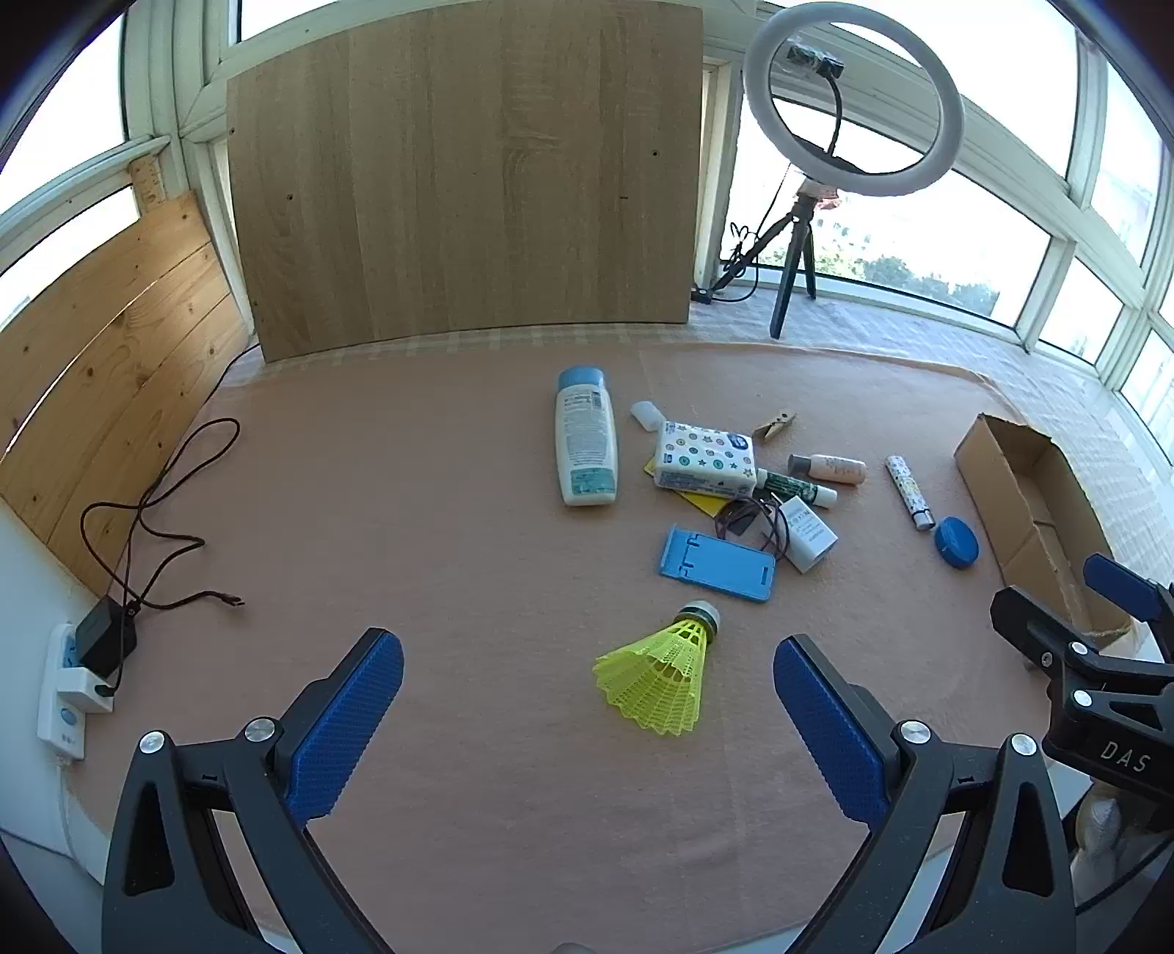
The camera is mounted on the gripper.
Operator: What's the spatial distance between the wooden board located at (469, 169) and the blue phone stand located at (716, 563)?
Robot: 45.0 centimetres
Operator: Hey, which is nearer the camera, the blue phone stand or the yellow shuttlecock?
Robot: I'd say the yellow shuttlecock.
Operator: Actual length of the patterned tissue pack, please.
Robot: My estimate is 7.8 centimetres.
